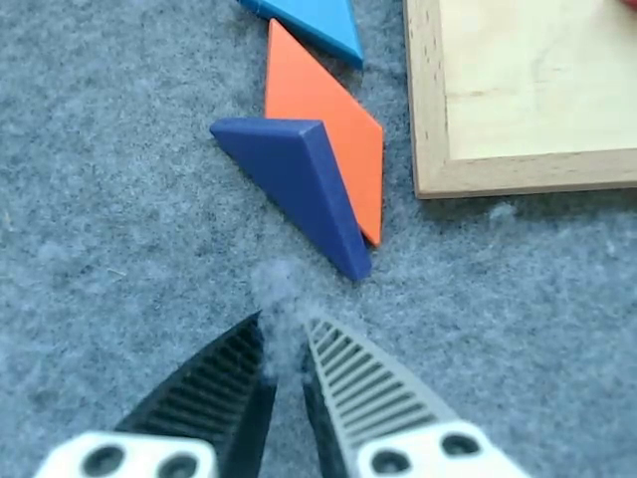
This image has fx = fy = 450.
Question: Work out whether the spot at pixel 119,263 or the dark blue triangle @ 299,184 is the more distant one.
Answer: spot at pixel 119,263

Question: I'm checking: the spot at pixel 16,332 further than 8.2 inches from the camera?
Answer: no

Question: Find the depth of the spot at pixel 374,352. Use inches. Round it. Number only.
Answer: 4

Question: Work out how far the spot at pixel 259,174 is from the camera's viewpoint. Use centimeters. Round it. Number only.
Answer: 13

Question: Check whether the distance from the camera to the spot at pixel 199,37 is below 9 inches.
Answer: yes

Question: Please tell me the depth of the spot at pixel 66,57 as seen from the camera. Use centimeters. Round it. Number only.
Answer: 15

